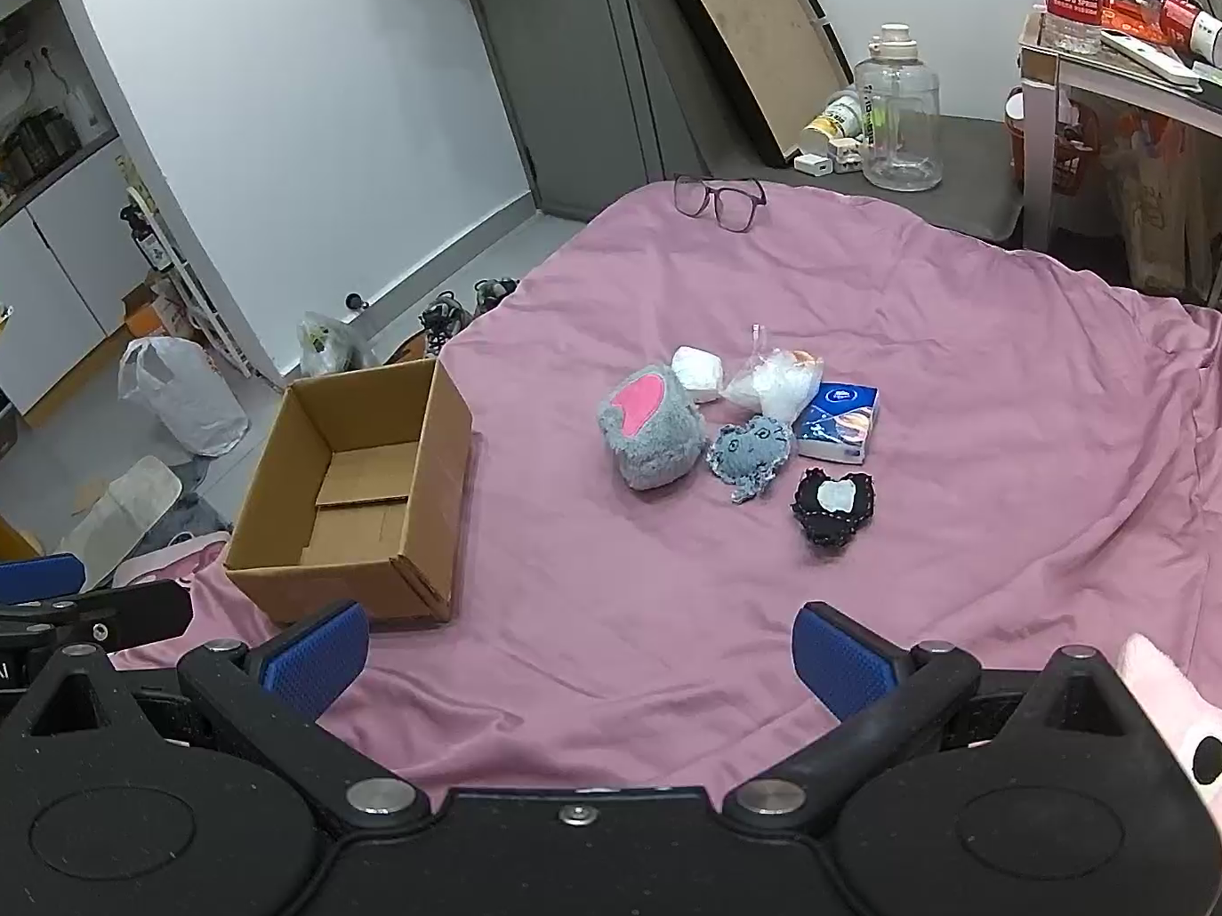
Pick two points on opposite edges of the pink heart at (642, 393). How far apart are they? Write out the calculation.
True span ≈ 4.3 cm
Edge pixels: (623, 416), (659, 375)
Span in pixels = √((659 − 623)² + (416 − 375)²) = 55 px
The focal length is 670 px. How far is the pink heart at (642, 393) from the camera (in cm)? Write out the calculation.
Distance from the camera = focal length × true span / span in pixels = 670 × 4.3 / 55 = 52.4 cm
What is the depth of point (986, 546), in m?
0.39
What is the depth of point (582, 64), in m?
1.45
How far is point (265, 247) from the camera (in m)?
1.39
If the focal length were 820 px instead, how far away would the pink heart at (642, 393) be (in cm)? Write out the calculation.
Distance from the camera = focal length × true span / span in pixels = 820 × 4.3 / 55 = 64.1 cm
